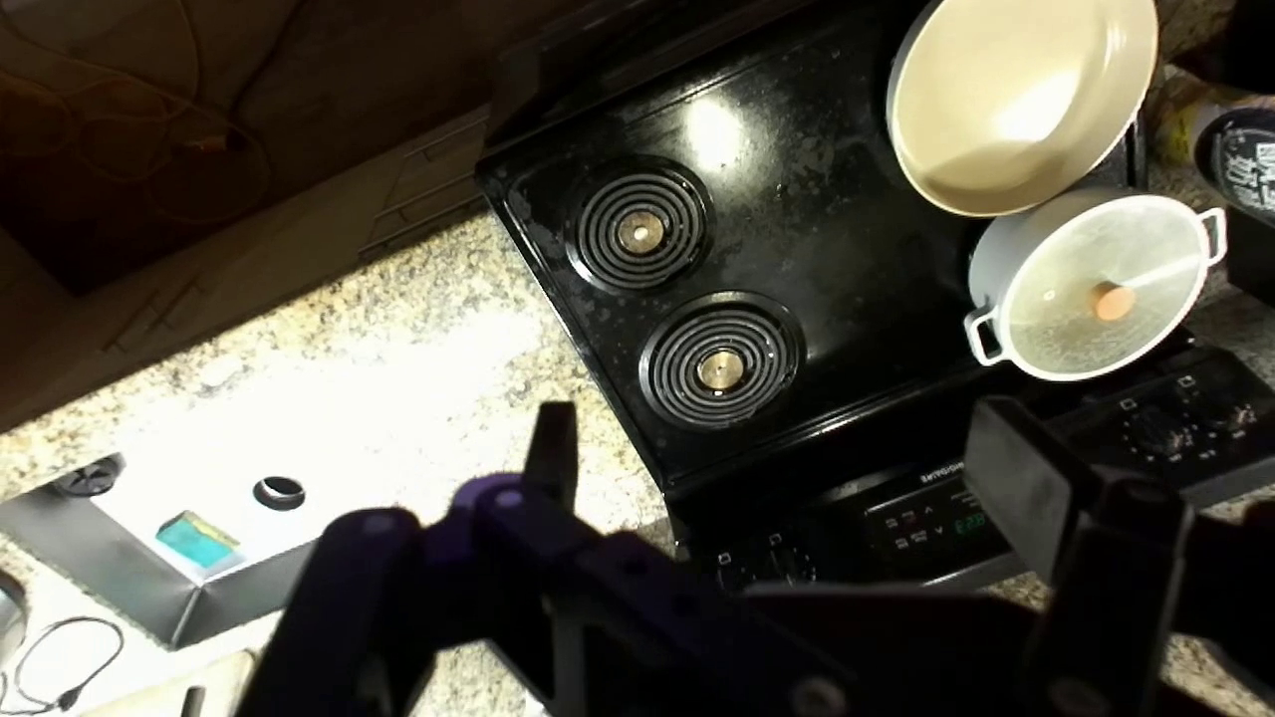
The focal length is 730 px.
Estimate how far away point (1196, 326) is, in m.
1.010
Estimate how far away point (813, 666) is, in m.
0.073
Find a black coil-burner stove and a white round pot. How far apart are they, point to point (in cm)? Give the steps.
Black coil-burner stove: at (817, 199), depth: about 87.3 cm
White round pot: at (1057, 309), depth: about 92.8 cm
Offset across the image: about 34.2 cm
Depth offset = 92.8 - 87.3 = 5.5 cm
Distance = sqrt(offset across the image^2 + depth offset^2) = sqrt(34.2^2 + 5.5^2) = 34.6 cm
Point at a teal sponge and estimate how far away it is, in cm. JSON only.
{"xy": [200, 540], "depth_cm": 130.4}
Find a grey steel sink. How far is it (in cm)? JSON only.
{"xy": [100, 557], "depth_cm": 123.5}
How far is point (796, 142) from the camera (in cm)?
83.3
